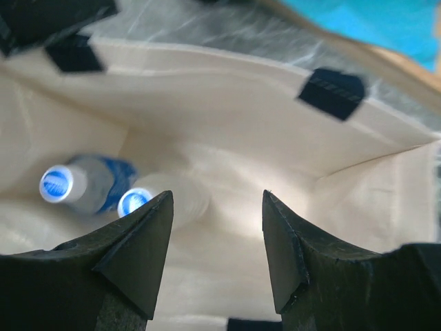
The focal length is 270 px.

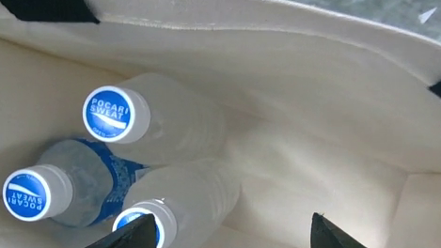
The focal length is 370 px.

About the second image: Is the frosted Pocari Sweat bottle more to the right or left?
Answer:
left
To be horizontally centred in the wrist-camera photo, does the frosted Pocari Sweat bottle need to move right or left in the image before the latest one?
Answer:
right
